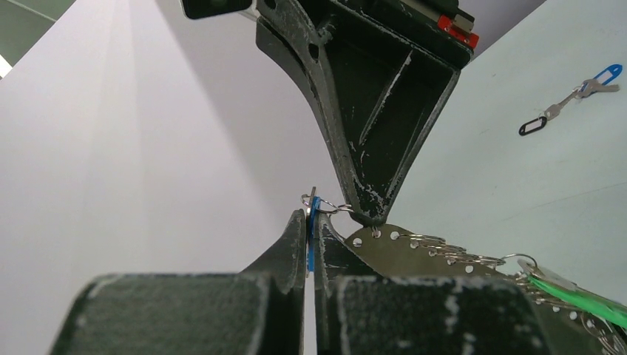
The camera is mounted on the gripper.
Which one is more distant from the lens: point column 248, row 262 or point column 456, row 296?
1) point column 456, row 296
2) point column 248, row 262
2) point column 248, row 262

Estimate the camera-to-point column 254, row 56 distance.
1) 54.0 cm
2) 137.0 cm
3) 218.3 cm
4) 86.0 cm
4) 86.0 cm

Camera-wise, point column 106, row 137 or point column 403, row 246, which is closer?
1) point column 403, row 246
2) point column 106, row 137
1) point column 403, row 246

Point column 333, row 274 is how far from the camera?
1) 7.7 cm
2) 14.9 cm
1) 7.7 cm

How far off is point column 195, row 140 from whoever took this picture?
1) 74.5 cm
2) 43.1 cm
1) 74.5 cm

